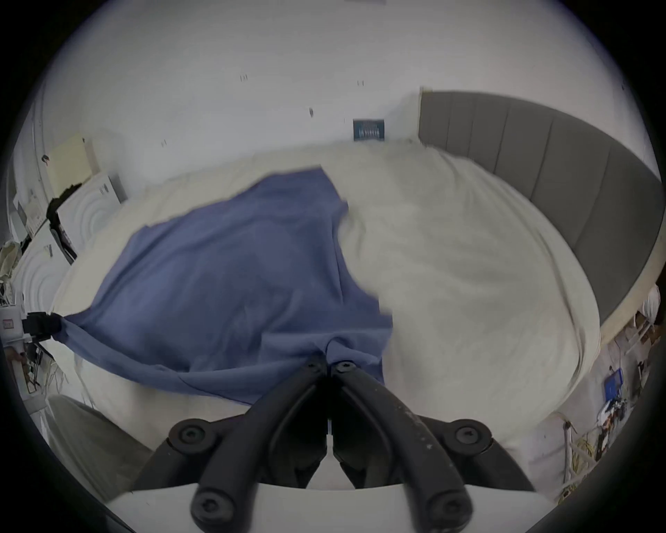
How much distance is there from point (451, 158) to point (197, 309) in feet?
2.690

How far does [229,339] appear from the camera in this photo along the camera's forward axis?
0.208 meters

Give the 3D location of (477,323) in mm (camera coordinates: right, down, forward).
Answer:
(176, 69, 192)

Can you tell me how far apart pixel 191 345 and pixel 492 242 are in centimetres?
49.4

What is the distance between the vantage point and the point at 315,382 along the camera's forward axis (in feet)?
0.251

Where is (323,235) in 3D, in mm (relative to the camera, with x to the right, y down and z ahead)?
(-15, -50, 306)

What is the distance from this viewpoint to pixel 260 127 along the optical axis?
34.31 inches

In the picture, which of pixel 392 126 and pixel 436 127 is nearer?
pixel 436 127

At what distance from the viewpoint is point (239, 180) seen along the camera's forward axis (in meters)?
0.562

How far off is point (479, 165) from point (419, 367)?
662 millimetres

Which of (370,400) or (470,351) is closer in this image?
(370,400)

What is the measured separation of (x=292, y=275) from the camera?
0.265 metres

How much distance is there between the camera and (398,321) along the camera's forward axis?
209mm

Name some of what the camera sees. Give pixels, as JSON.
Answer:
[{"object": "grey headboard", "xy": [540, 180]}]

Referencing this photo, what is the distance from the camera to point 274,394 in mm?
66

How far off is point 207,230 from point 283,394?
1.273ft

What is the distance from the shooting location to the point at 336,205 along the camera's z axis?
14.00 inches

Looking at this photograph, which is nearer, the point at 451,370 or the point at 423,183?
the point at 451,370
